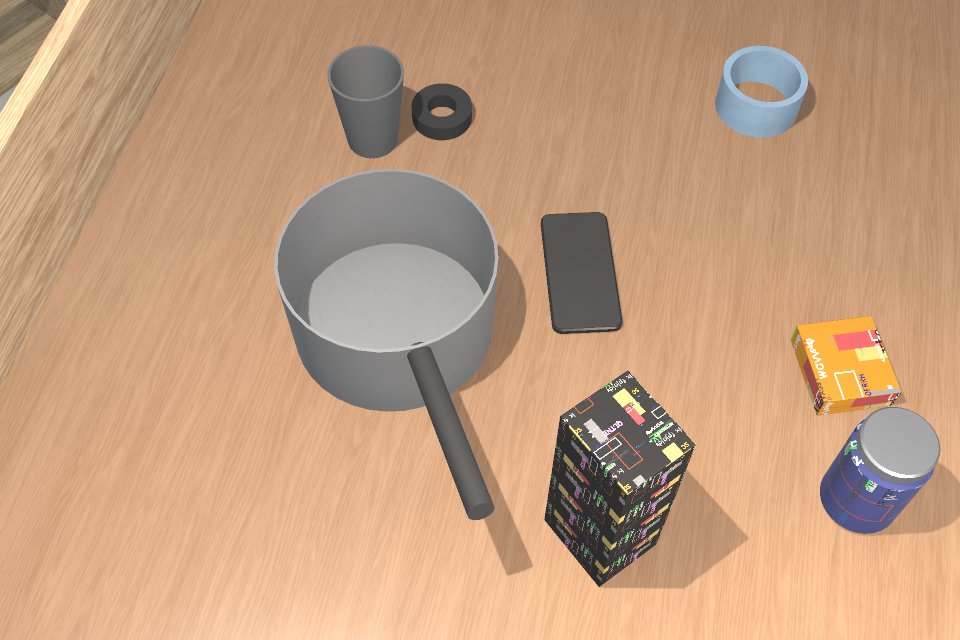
Camera distance of the spot at (462, 235)? -> 109.2 centimetres
Does the pot at (394, 294) sit beyond the 60 centimetres mark from the camera? Return a boolean. -> true
Distance between the pot at (394, 294) and the phone at (580, 273) please -> 18.7 centimetres
